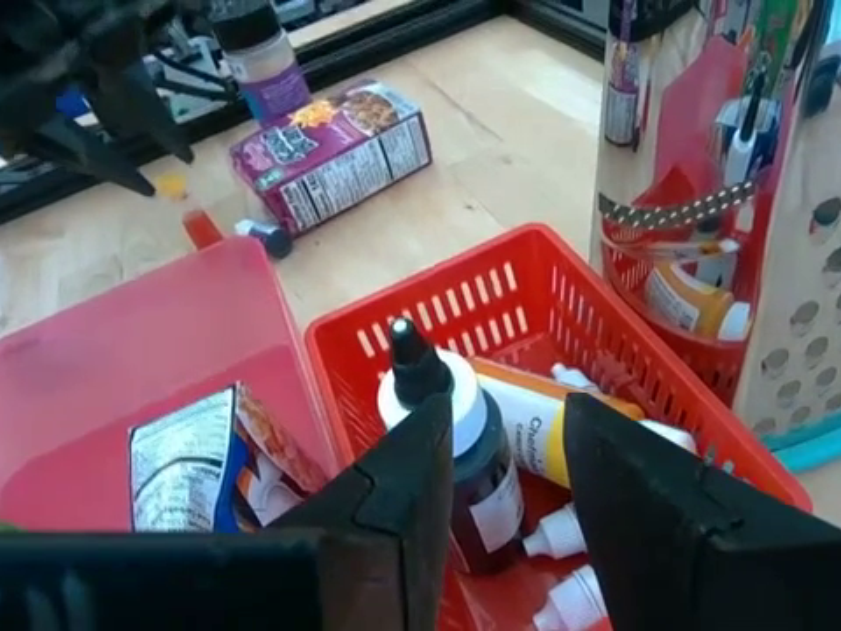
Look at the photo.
**Question:** Advance the TCP 10cm along its approach direction: would it remain short of the white label located at x=680, y=312? (Y/N)
**Answer:** N

**Question:** How much reach is still needed along the approach axis to get level with the small red basket located at x=512, y=304?
**Answer:** about 14.5cm

**Question:** Is the gripper more to the left than the small red basket located at x=512, y=304 is? (Y/N)
**Answer:** Y

**Question:** Figure out whether the white label located at x=680, y=312 lies left or right of the hand.
**Answer:** right

